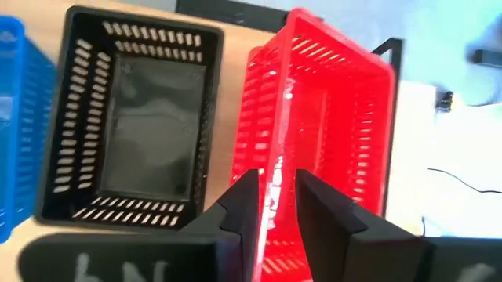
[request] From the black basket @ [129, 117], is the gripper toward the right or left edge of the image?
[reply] Right.
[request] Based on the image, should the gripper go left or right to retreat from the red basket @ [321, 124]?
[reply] Left.
